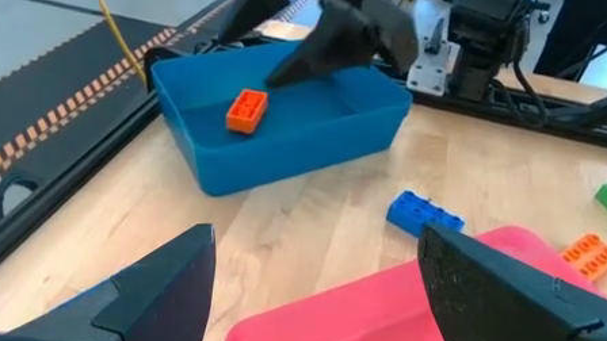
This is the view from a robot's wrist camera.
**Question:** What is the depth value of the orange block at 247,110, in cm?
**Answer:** Roughly 51.5 cm.

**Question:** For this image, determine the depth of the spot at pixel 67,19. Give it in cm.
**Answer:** Roughly 267.0 cm.

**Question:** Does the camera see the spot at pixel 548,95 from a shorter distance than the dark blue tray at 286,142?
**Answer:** No.

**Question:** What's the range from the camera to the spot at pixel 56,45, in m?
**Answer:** Roughly 2.410 m.

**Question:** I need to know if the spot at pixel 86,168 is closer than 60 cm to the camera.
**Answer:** Yes.

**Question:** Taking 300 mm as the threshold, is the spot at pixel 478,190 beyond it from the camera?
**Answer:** Yes.

